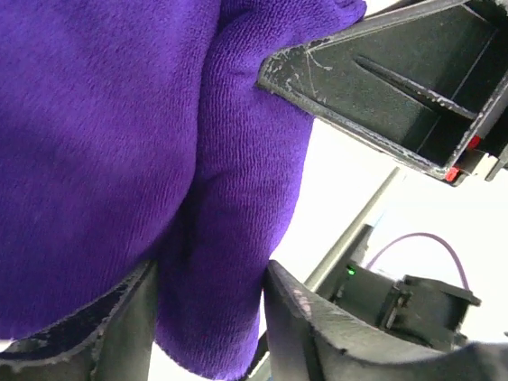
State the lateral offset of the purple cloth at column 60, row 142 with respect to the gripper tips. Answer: 3.8 cm left, more or less.
